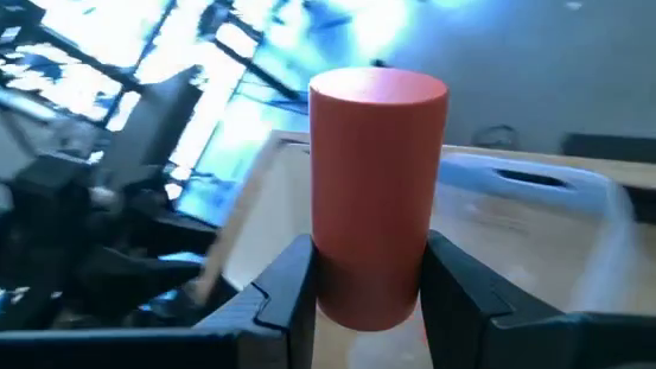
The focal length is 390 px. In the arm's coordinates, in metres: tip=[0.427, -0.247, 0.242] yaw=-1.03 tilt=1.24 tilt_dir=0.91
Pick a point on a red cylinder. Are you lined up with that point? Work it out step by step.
Red cylinder: pixel (377, 195)
Spot straight below the gripper: (363, 250)
Gap right in the picture ≈ 0.024 m
Gap up in the picture ≈ -0.007 m (as if seen from straight overhead; perspective puts the point's pixel above the landing spot)
Picture right, in the arm's axes = (cos(yaw), sin(yaw)) = (cos(-1.03), sin(-1.03)) = (0.515, -0.857)
Picture up, in the arm's axes = (-sin(yaw), cos(yaw)) = (0.857, 0.515)
Move = gap right · picture right + gap up · picture up = 0.024 · (0.515, -0.857) + (-0.007) · (0.857, 0.515) = (0.006, -0.024) m
Goal = tip + move = (0.427, -0.247) + (0.006, -0.024) = (0.433, -0.271) m
Length of the move = √(0.006² + (-0.024)²) = 0.025 m
Lined up (within 0.02 m)? 0.025 ≥ 0.02, so no
